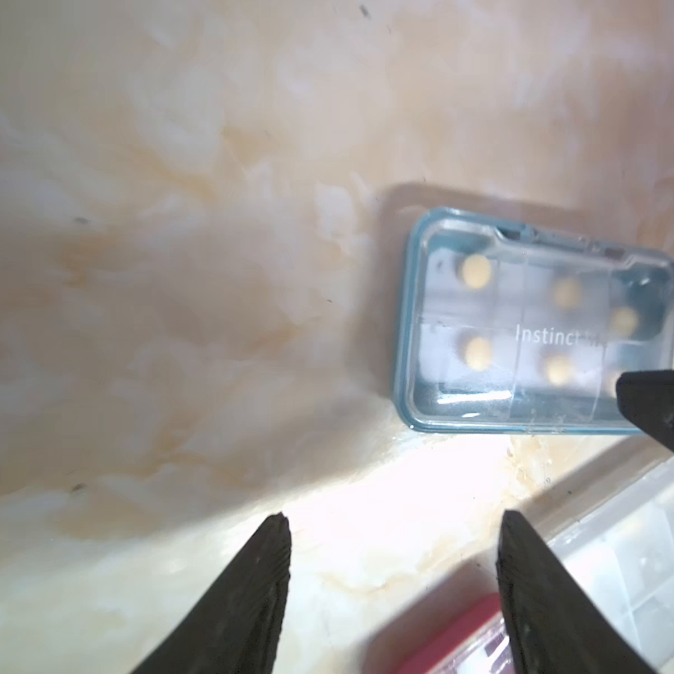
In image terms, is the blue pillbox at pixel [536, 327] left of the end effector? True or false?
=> false
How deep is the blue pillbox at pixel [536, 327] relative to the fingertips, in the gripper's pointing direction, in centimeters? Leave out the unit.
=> 6.6
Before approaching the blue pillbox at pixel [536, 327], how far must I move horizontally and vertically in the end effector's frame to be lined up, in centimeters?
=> 5.7 to the right, then 2.4 up
